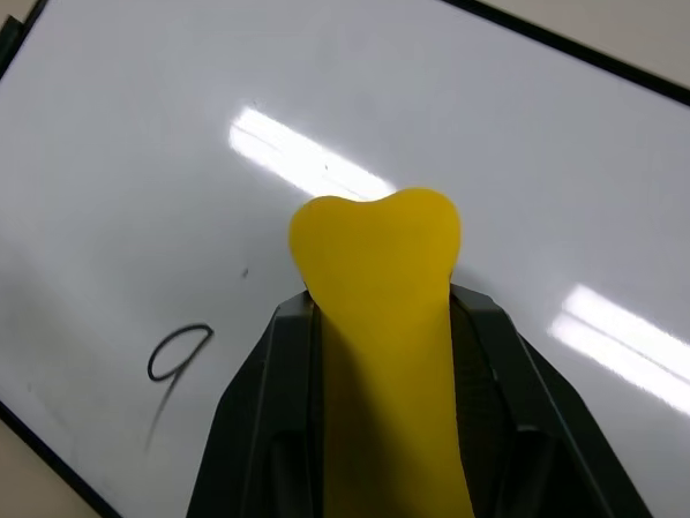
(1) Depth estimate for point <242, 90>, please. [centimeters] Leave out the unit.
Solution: 15.5
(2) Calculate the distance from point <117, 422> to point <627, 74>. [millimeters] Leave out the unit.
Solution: 188
